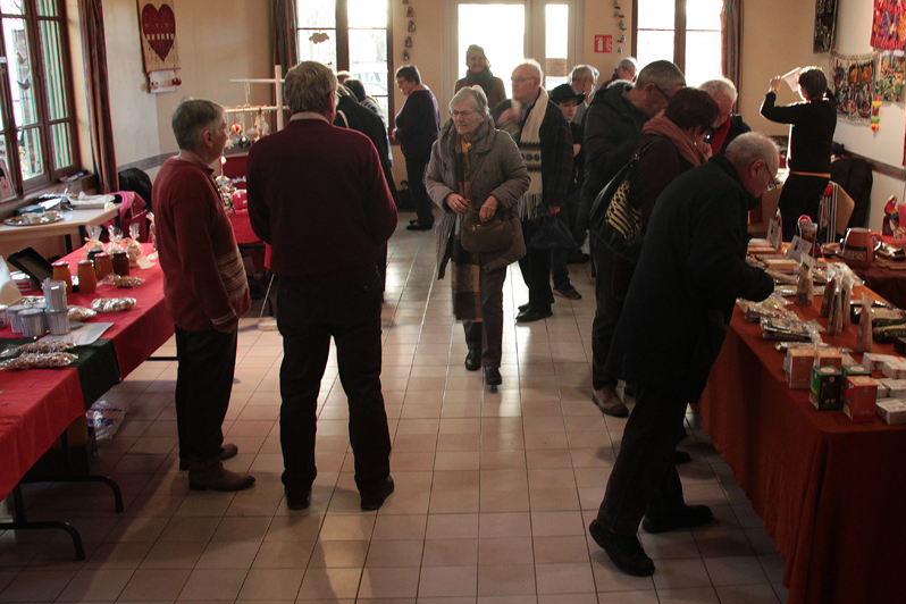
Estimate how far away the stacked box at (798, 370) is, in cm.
273.2
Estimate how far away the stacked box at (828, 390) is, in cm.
256.6
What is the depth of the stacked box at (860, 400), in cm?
248.4
